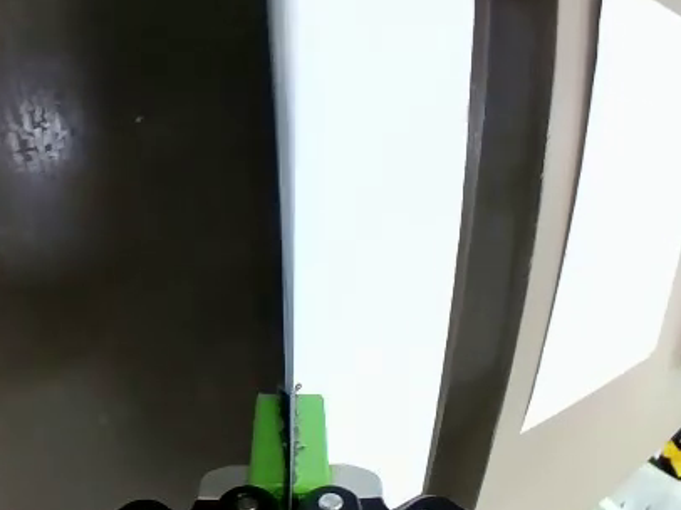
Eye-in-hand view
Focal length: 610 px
Say the depth of pixel (249,304). (Unit: cm)
22.5 cm
What depth would a depth sensor at the camera report for pixel (123,9)? (Unit: cm)
16.4 cm
Tell which is farther away: pixel (591,329) or pixel (564,153).
pixel (591,329)
Find the distance between pixel (121,22) and the camera. (Unit: cm)
16.5 cm
What's the distance to pixel (597,86) from the camera position? (Unit: cm)
33.7 cm
how far away is pixel (596,358) from the camera in this shot
(Unit: cm)
44.6 cm
